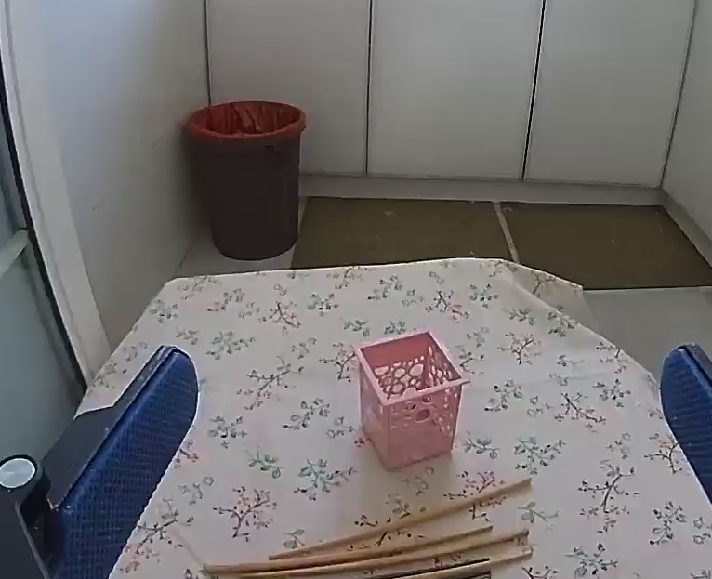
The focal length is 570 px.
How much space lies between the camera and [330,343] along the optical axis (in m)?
0.661

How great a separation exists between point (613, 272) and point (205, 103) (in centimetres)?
105.0

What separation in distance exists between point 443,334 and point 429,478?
205 mm

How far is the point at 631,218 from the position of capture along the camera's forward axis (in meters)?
1.411

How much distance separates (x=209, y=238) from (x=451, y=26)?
761 mm

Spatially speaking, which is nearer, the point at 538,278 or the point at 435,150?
the point at 538,278

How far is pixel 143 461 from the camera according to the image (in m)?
0.099

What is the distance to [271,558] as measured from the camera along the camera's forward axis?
1.438 ft

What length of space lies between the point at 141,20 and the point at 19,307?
24.94 inches

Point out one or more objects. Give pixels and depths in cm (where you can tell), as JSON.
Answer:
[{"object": "red liner", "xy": [250, 120]}, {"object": "floral cloth", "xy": [284, 322], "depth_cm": 68.8}, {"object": "pink perforated holder", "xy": [410, 394]}]

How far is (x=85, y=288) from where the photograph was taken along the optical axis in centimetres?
61.2

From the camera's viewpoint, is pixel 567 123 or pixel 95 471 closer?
pixel 95 471

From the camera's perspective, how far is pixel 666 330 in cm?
104.6

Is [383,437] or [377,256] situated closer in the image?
[383,437]

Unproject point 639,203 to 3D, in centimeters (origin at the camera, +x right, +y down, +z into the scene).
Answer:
(79.5, -22.4, 146.0)

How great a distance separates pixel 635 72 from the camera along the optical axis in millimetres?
1221

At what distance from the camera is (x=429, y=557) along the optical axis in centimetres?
43.6

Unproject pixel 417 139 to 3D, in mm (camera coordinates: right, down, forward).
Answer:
(151, -369, 1381)
